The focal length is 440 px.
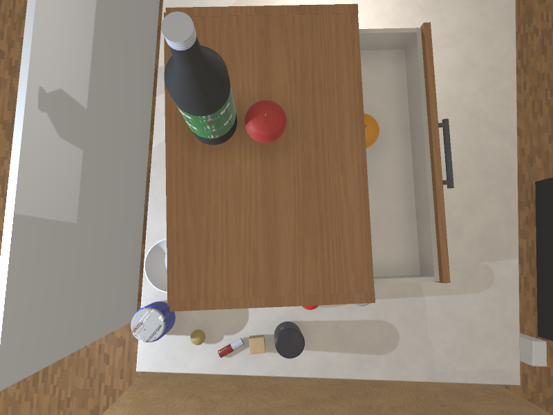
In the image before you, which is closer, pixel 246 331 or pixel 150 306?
pixel 150 306

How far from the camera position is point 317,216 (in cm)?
70.0

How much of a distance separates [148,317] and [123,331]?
113.0 centimetres

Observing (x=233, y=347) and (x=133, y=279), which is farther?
(x=133, y=279)

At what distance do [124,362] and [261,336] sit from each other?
3.879 ft

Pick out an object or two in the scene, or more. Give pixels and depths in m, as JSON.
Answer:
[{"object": "battery", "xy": [231, 347], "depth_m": 1.168}, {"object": "cube", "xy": [257, 344], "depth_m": 1.152}, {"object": "bottle", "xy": [198, 82], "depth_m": 0.489}, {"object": "ball", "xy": [198, 337], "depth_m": 1.150}]

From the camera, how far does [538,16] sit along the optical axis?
2295 millimetres

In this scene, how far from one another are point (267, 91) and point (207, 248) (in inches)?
10.65

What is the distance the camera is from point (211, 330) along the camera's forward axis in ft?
3.91

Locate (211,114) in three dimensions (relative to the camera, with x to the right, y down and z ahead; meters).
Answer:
(-0.083, -0.118, 0.558)

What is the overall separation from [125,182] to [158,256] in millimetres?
744

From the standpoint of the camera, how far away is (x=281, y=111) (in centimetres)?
66.4

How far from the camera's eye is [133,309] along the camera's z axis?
203.5 centimetres

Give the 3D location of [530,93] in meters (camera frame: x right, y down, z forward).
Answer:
(1.295, -0.580, 2.252)

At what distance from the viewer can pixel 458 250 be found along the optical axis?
1.23 metres

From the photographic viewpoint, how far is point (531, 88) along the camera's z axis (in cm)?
225.5

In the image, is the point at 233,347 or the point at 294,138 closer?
the point at 294,138

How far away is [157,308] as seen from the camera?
1.09 m
